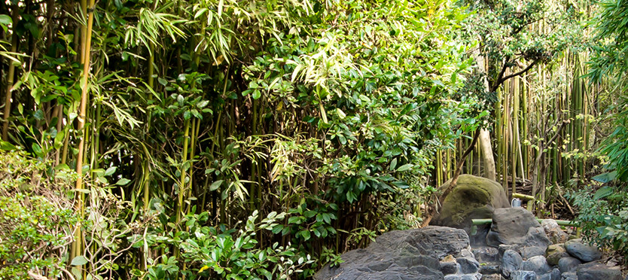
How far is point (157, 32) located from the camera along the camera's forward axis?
13.8ft

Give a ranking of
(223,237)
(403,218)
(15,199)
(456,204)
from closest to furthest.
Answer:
(15,199) → (223,237) → (403,218) → (456,204)

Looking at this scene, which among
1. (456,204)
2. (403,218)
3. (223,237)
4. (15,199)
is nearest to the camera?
(15,199)

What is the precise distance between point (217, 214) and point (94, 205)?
3.55 feet

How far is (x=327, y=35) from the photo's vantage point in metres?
4.68

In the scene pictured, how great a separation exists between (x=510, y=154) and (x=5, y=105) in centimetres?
1006

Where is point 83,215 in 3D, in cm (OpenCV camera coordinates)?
(-109, 38, 388)

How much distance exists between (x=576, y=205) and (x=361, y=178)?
23.1 ft

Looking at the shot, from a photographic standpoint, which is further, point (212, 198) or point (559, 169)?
point (559, 169)

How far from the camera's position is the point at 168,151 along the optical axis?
4.68m

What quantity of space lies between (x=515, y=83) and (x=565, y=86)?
817 mm

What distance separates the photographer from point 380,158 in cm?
490

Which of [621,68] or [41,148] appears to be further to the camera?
[621,68]

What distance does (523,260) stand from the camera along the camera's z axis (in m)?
9.71

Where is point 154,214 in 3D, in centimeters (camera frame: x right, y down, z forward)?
(-85, 42, 433)

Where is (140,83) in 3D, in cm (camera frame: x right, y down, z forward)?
(-93, -30, 442)

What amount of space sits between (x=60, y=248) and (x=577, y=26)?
888cm

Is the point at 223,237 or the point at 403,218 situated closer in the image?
the point at 223,237

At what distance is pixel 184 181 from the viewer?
15.0ft

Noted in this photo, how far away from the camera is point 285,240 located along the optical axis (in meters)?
5.09

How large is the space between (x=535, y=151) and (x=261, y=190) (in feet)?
29.5

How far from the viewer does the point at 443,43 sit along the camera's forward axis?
218 inches

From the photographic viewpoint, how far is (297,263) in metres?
4.93
